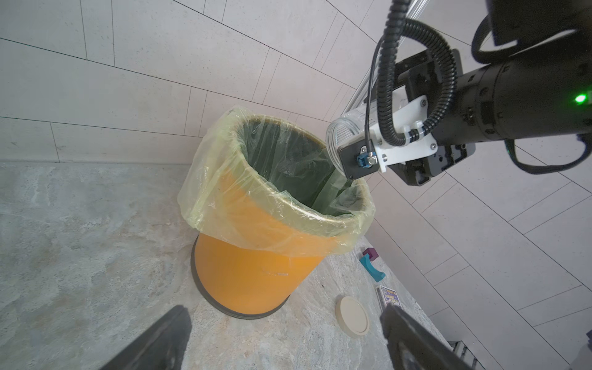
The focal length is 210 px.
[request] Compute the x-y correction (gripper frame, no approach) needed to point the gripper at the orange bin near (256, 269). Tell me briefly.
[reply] You'd move 4.2 cm to the left and 12.3 cm down.
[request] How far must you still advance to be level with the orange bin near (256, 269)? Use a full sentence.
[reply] For the fingertips to be even with the orange bin near (256, 269), the arm must advance 14.4 cm.
